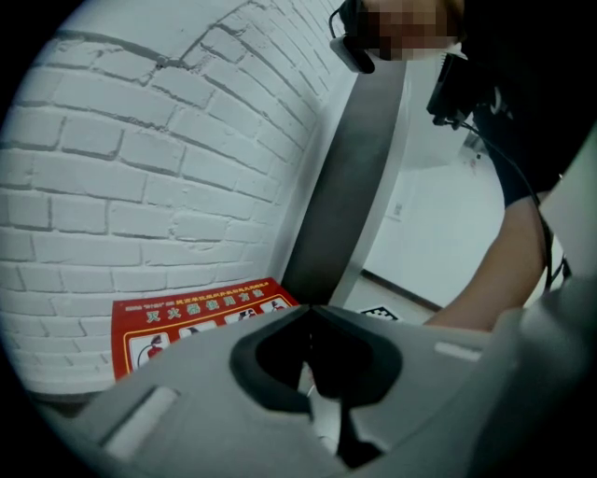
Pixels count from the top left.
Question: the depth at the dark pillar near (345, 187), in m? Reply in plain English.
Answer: The dark pillar near (345, 187) appears at a camera distance of 0.40 m.

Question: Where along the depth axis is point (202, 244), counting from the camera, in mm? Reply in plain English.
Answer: Point (202, 244) is at a depth of 280 mm.

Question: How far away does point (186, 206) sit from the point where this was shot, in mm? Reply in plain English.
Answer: The camera sees point (186, 206) at a depth of 225 mm.

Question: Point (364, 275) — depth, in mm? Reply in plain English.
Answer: Relative to the camera, point (364, 275) sits at a depth of 2490 mm.

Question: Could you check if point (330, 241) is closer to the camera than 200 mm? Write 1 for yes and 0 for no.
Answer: 0

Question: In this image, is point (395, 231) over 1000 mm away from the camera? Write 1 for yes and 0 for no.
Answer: 1

